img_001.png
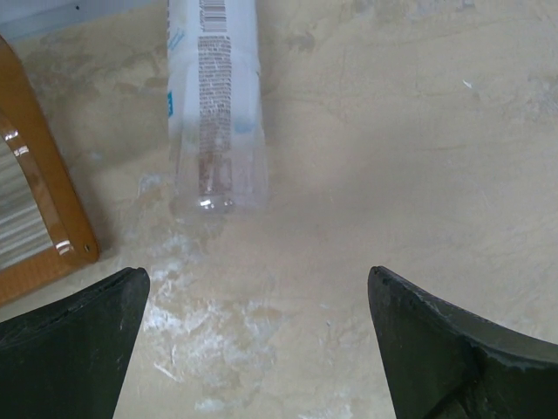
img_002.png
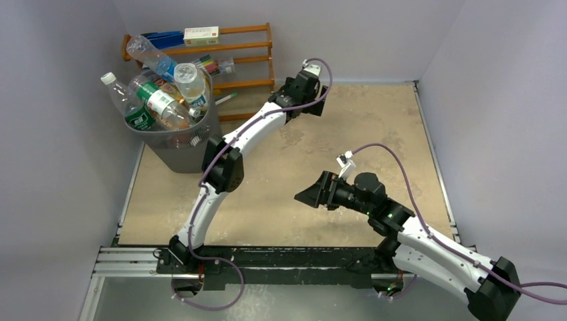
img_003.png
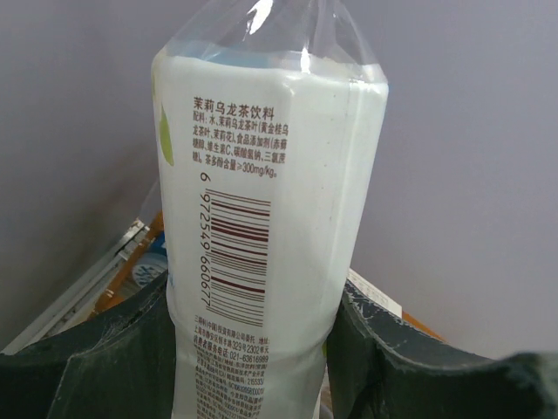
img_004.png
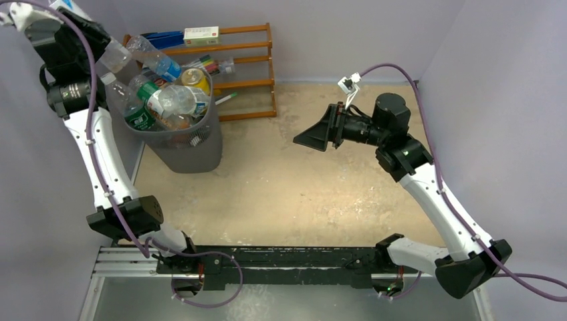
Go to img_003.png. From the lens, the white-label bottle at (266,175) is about 8 centimeters away.
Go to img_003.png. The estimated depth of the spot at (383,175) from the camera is 47 centimeters.
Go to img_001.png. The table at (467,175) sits 29 centimeters from the camera.
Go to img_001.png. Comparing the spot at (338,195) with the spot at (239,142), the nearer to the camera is the spot at (239,142).
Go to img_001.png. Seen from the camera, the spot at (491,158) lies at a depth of 29 centimeters.
